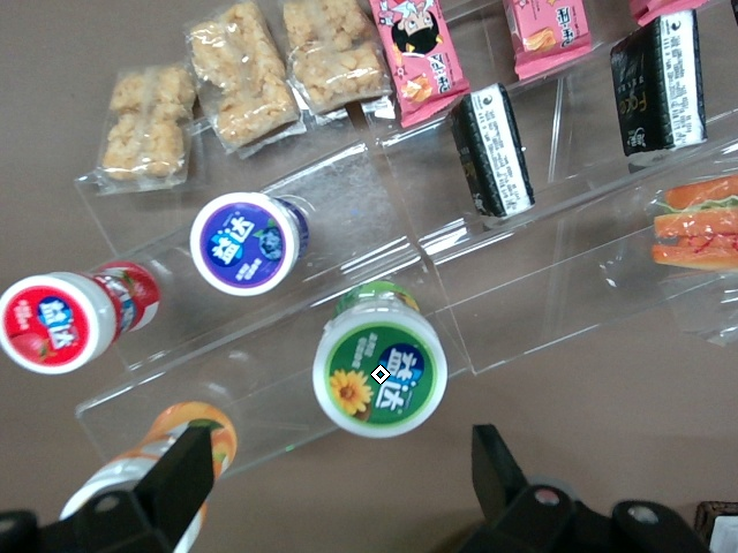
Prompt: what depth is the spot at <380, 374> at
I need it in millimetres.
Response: 179 millimetres

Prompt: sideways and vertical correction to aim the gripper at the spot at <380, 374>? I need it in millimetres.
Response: 12 millimetres to the right / 11 millimetres up

